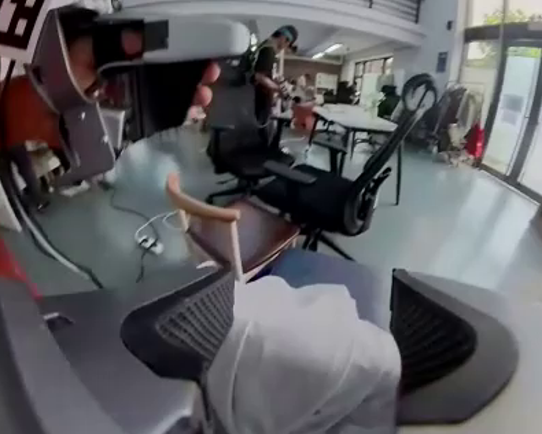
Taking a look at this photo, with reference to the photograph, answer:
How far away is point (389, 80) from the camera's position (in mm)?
3918

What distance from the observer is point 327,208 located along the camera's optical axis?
0.973 metres

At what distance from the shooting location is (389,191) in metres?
2.060

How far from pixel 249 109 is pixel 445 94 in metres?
3.765

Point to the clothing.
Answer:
(303, 364)

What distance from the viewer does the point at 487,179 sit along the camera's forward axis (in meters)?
2.250

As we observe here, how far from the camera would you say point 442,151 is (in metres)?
2.976

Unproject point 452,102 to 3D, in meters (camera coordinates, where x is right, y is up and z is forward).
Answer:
(3.184, 1.917, 2.398)

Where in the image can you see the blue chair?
(319, 268)

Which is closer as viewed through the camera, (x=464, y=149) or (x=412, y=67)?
(x=464, y=149)

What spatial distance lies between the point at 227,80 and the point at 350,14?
3.486 meters

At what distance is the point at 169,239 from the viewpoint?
151.1 centimetres

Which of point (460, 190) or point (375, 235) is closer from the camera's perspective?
point (375, 235)

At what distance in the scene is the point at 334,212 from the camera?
0.938 meters

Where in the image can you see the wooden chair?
[239, 230]

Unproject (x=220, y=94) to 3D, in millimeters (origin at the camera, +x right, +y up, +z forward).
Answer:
(-436, 940, 1452)

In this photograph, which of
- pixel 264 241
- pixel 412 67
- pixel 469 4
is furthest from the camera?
pixel 412 67

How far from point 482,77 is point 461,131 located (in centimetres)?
113.4

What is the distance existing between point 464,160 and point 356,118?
2969 millimetres

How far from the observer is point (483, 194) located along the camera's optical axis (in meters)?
1.901
